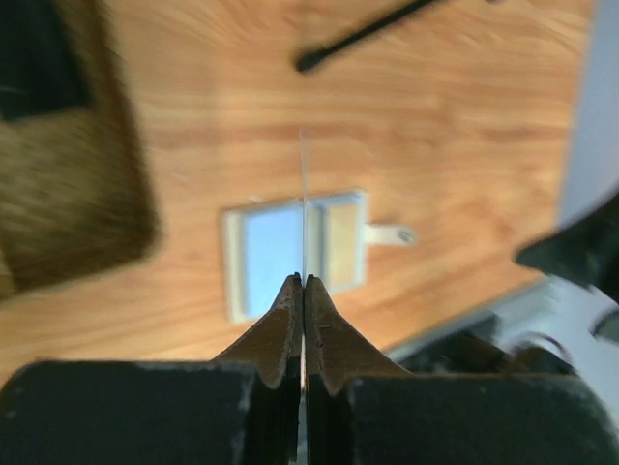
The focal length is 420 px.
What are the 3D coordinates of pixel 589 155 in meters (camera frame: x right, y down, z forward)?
(0.465, -0.128, 0.690)

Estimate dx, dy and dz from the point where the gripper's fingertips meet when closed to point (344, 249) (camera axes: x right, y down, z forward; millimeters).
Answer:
(37, -2, 271)

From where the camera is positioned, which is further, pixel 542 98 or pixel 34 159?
pixel 542 98

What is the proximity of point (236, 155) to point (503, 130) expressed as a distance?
0.395 meters

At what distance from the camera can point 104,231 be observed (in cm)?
28.8

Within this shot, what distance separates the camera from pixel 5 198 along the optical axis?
0.821 ft

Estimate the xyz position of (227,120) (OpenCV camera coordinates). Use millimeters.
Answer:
(-64, -87, 325)

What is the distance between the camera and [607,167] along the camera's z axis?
672mm

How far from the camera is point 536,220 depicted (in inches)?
26.86

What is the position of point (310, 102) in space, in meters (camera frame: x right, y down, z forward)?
(0.001, -0.114, 0.367)

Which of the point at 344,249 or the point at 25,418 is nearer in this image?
the point at 25,418

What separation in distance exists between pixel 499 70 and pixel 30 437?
0.597 metres

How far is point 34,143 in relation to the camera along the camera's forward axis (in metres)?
0.253

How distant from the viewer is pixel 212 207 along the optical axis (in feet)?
1.101

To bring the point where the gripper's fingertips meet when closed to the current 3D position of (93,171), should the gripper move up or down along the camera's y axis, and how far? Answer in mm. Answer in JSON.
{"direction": "up", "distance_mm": 59}

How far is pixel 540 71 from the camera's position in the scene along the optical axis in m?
0.583

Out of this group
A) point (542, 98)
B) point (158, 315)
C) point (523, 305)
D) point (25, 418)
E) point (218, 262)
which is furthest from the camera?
point (523, 305)

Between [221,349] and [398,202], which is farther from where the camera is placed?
[398,202]

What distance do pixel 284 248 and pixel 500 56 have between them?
14.75 inches

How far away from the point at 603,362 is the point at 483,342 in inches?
12.73

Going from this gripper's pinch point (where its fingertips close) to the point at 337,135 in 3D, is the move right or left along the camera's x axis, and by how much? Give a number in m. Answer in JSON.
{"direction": "right", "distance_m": 0.027}

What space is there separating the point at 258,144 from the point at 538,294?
64.9 cm

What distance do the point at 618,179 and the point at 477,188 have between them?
0.291 meters

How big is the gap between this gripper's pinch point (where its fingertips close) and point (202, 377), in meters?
0.116

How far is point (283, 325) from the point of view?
0.098 m

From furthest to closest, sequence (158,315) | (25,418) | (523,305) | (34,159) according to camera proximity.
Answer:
1. (523,305)
2. (158,315)
3. (34,159)
4. (25,418)

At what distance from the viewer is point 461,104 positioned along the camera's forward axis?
19.47 inches
